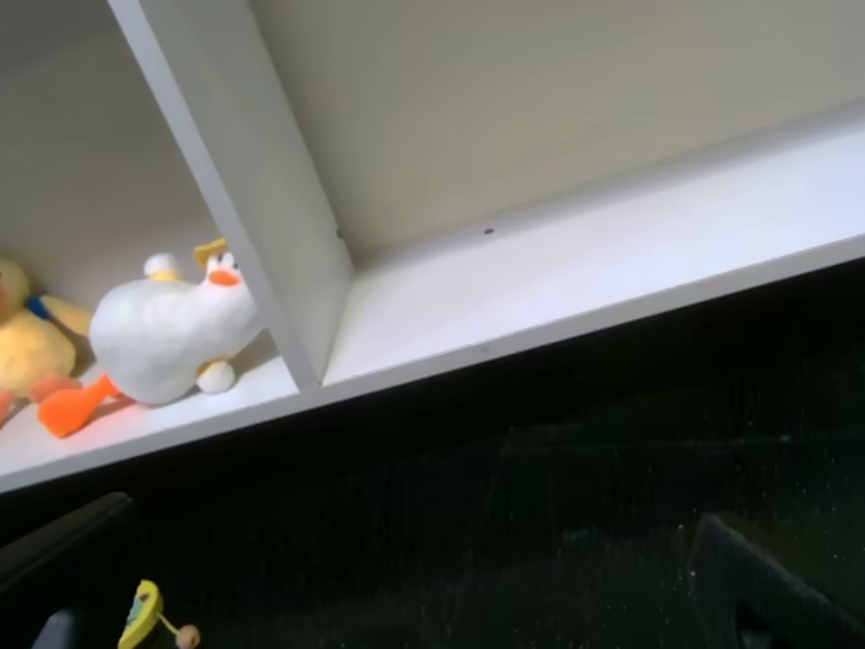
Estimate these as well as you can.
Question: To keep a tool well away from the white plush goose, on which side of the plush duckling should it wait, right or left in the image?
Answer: Left.

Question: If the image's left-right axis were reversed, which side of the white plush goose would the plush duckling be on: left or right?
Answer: Right.

